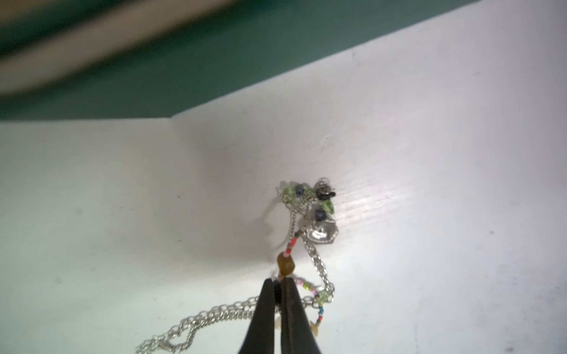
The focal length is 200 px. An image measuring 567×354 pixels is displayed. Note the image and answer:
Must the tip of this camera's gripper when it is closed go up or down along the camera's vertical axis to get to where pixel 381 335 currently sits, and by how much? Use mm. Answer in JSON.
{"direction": "down", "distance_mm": 44}

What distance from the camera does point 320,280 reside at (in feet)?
0.370

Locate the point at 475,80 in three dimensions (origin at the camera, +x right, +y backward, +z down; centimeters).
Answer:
(8.3, -8.4, -3.7)

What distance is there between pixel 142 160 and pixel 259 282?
0.086 meters

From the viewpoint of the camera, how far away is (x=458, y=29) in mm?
79

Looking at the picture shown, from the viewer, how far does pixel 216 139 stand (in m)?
0.092

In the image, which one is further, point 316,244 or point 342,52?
point 316,244

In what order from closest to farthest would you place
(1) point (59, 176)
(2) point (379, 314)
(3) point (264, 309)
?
(3) point (264, 309) < (1) point (59, 176) < (2) point (379, 314)

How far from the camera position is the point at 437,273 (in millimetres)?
111

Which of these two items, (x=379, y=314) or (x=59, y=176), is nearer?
(x=59, y=176)

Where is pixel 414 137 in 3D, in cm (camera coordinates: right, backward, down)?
(6.2, -9.1, -1.6)

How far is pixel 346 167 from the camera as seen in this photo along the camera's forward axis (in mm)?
95

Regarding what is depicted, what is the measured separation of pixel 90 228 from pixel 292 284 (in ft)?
0.354

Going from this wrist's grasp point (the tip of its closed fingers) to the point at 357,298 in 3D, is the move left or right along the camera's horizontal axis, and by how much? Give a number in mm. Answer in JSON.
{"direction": "right", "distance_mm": 45}

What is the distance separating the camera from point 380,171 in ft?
0.314

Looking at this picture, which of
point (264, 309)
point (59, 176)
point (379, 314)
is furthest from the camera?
point (379, 314)

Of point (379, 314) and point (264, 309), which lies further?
point (379, 314)

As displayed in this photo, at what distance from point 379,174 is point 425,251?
0.167ft

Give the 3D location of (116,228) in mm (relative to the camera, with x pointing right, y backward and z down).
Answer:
(-85, -104, 26)

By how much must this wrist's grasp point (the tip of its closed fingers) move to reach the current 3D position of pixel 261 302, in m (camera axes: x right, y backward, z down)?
(-0.007, 0.018, -0.004)

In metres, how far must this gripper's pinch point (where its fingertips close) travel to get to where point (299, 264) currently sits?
0.019

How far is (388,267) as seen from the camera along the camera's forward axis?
4.34 inches

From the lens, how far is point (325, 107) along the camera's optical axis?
8.8 cm

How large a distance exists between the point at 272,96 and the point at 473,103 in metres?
0.088

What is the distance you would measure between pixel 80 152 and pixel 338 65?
0.405ft

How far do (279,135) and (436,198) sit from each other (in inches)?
3.28

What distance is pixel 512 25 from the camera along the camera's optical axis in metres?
0.079
